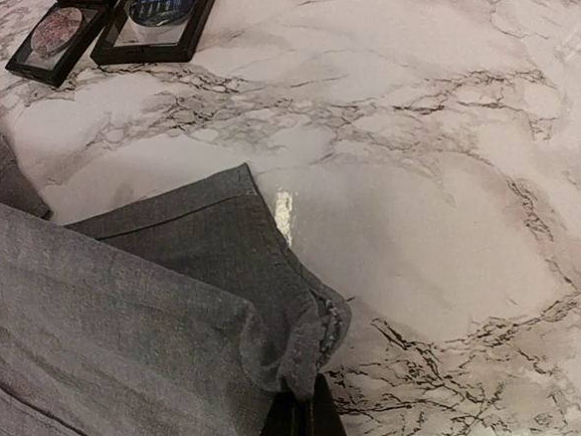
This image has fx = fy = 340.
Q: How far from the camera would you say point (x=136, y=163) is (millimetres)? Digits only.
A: 165
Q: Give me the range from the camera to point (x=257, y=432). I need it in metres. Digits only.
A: 0.123
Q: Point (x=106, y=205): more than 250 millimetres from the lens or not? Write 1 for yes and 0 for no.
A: 0
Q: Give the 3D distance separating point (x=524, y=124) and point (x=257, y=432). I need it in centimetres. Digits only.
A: 21.5
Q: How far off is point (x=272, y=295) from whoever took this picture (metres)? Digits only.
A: 0.141
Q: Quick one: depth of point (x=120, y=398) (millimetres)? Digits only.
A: 129
